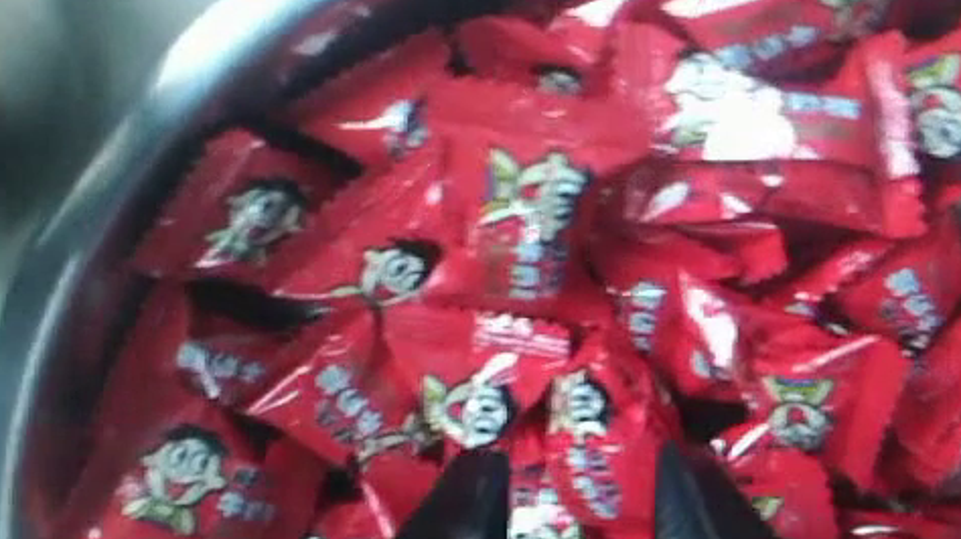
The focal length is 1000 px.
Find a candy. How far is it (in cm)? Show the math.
Position in the image: (250, 193)
Opposite edges: (182, 185), (276, 248)
Apparent size = sqrt((276 - 182)**2 + (248 - 185)**2) = 113 px
Physical size ~ 1.7 cm
Depth = focal length * physical size / apparent size = 1000 * 1.7 / 113 = 15.0 cm
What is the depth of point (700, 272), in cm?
15.8
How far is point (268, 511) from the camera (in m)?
0.168
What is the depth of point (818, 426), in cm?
15.0
